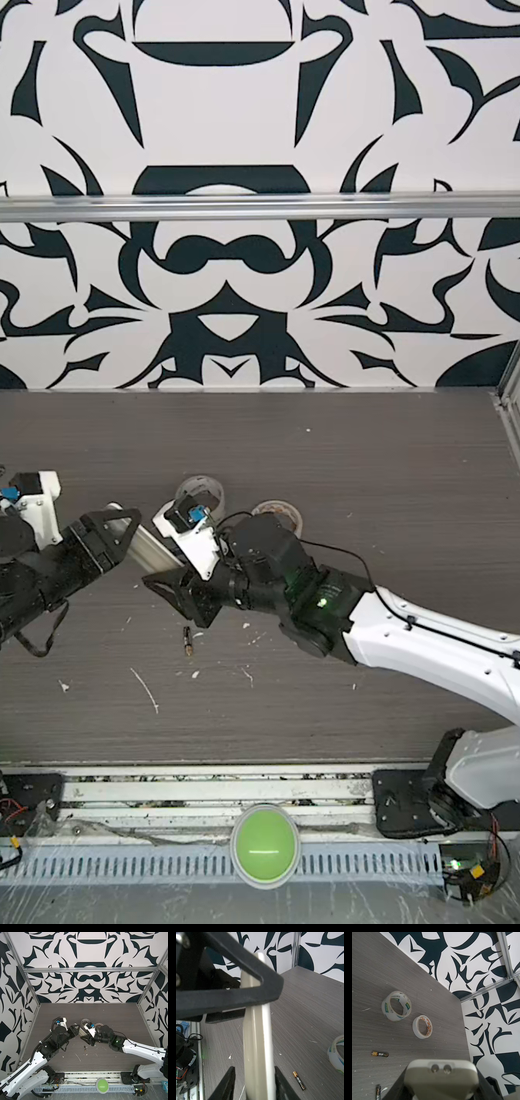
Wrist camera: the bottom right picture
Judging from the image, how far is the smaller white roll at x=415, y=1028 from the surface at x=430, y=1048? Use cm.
12.0
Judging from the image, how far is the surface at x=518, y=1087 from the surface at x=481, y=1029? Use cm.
70.3
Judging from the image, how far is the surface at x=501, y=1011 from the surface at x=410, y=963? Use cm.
68.9
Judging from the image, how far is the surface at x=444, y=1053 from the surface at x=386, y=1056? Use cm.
29.4
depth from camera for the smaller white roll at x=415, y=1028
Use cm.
39.4
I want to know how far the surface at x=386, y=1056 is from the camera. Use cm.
29.7
